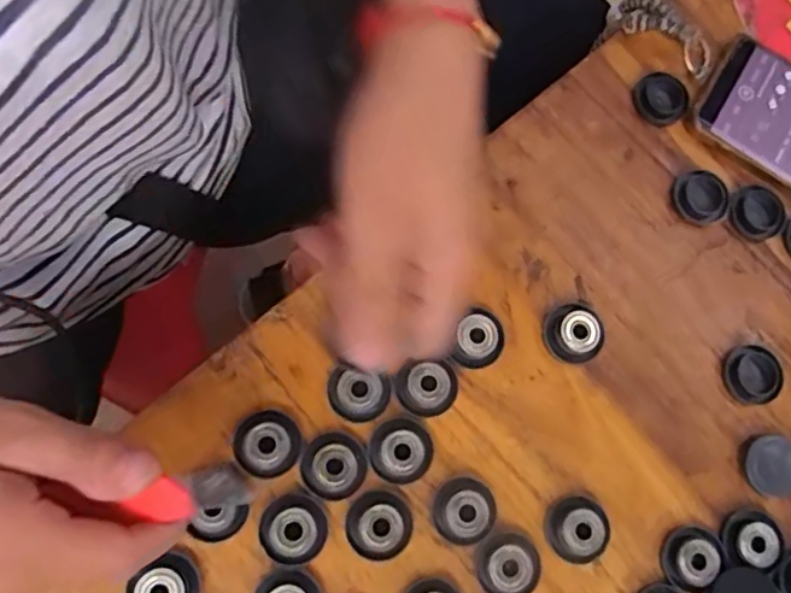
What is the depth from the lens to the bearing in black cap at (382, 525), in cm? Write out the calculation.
Opposite edges: (379, 489), (379, 561)
Real size across the view ≈ 3.5 cm
Size in pixels = 561 - 489 = 72 px
Focal length ≈ 710 px
Depth = focal length * real size / size in pixels = 710 * 3.5 / 72 = 34.5 cm
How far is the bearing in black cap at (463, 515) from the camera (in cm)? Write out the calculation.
Opposite edges: (463, 477), (463, 545)
Real size across the view ≈ 3.4 cm
Size in pixels = 545 - 477 = 68 px
Depth = focal length * real size / size in pixels = 710 * 3.4 / 68 = 35.5 cm
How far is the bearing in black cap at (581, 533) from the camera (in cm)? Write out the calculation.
Opposite edges: (577, 495), (577, 564)
Real size across the view ≈ 3.5 cm
Size in pixels = 564 - 495 = 69 px
Depth = focal length * real size / size in pixels = 710 * 3.5 / 69 = 36.0 cm
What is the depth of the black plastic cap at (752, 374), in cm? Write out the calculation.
Opposite edges: (721, 374), (783, 374)
Real size across the view ≈ 3.4 cm
Size in pixels = 783 - 721 = 62 px
Depth = focal length * real size / size in pixels = 710 * 3.4 / 62 = 38.9 cm
